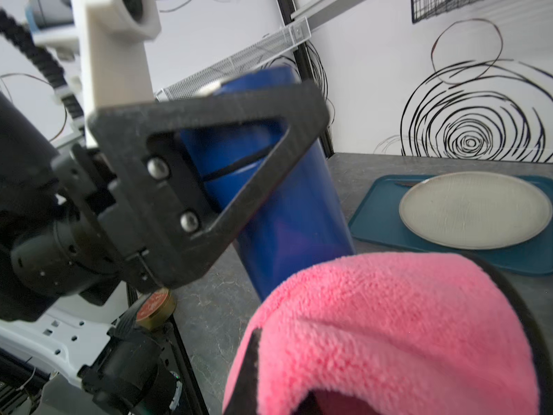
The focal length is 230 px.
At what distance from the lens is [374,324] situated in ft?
0.241

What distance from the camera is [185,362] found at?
1.406 feet

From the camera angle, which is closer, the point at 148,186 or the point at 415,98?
the point at 148,186

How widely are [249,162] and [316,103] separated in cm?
3.2

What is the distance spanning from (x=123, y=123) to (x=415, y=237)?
48.0cm

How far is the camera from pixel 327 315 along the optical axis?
7.5 centimetres

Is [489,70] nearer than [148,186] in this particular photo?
No

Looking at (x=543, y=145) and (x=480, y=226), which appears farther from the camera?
(x=543, y=145)

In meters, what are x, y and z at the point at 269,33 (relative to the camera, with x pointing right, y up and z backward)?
(-0.023, 0.489, -0.694)

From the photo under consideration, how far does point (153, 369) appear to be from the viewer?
33.8 cm

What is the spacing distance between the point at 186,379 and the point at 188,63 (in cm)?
64.6

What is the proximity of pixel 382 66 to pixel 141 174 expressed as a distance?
729mm

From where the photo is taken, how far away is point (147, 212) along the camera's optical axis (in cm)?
8.3

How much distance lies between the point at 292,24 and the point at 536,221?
27.06 inches

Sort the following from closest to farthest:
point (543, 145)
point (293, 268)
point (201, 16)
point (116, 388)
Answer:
1. point (293, 268)
2. point (116, 388)
3. point (543, 145)
4. point (201, 16)

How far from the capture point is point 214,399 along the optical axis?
14.08 inches

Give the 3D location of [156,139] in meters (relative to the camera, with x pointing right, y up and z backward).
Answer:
(-0.044, 0.023, -0.083)

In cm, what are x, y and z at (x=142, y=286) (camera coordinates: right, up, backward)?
(-6.0, -3.3, -10.3)

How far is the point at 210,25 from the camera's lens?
23.49 inches

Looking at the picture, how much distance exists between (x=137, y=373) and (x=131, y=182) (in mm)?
334

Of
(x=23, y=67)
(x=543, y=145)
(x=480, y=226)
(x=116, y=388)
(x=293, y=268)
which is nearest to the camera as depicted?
(x=293, y=268)

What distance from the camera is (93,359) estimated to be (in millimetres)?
287

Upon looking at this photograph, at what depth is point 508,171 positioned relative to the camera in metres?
0.470
